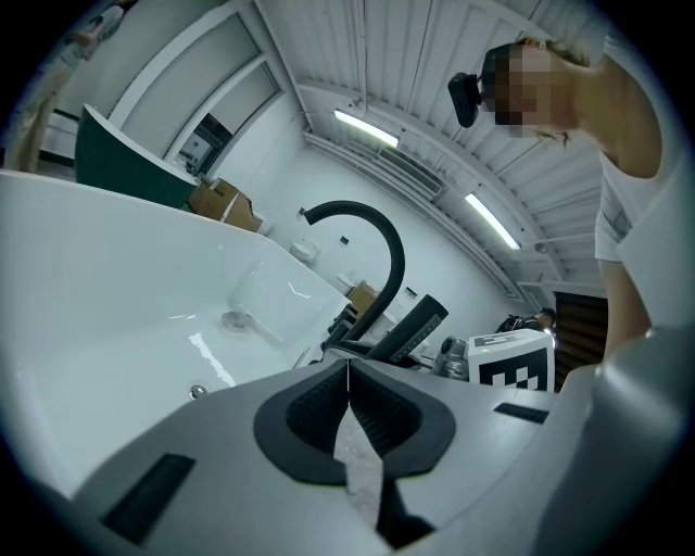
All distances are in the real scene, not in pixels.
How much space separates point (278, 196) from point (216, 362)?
152.32 inches

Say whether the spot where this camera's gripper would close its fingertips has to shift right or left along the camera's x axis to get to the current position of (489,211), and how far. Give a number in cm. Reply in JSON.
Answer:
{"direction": "right", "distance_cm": 198.5}

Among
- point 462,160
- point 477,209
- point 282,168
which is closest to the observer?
point 462,160

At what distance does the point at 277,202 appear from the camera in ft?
11.37

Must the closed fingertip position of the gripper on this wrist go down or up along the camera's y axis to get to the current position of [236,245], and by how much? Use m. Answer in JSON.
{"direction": "up", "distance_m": 0.237}

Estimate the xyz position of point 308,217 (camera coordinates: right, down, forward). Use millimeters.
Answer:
(-60, -102, 254)

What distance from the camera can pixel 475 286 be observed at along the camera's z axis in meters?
3.16

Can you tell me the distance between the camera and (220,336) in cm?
66.1

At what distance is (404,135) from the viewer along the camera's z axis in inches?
79.24

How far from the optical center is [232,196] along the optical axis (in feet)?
5.49

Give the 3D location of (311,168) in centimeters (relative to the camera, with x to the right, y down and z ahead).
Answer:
(-81.4, -259.7, 336.0)

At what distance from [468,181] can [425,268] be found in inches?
72.50

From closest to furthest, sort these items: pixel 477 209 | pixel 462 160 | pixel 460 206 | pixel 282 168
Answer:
pixel 462 160, pixel 477 209, pixel 460 206, pixel 282 168

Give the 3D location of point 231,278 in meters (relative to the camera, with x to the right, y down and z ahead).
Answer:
(-0.672, -0.008, 0.855)

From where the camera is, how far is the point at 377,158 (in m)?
2.71

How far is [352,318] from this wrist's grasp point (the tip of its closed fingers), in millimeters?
356

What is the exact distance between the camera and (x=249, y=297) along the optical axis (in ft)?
3.06

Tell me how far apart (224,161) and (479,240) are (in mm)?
5207

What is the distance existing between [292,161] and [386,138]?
95.45 inches

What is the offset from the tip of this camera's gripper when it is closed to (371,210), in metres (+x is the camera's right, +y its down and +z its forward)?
(0.034, -0.167, 0.142)

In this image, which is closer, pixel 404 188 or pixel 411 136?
pixel 411 136

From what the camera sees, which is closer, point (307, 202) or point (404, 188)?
point (404, 188)

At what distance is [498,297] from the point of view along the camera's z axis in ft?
10.21

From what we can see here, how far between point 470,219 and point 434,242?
0.87 metres

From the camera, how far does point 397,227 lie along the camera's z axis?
3.28 meters

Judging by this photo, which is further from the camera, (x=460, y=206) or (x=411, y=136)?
(x=460, y=206)

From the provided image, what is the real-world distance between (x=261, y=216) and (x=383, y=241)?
2491mm
